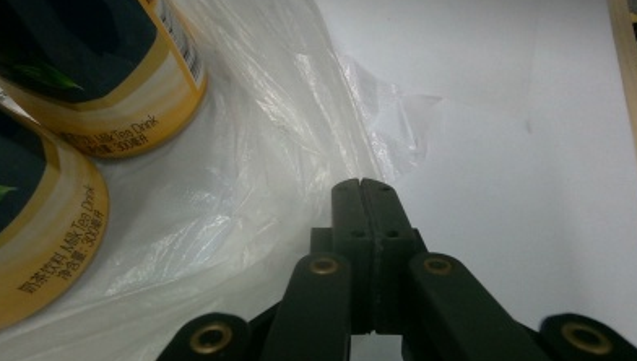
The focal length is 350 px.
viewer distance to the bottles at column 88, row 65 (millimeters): 96
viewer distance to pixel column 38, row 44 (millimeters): 88
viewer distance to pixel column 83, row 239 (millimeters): 102
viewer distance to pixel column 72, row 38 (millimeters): 90
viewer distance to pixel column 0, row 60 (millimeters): 92
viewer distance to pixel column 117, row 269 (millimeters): 109
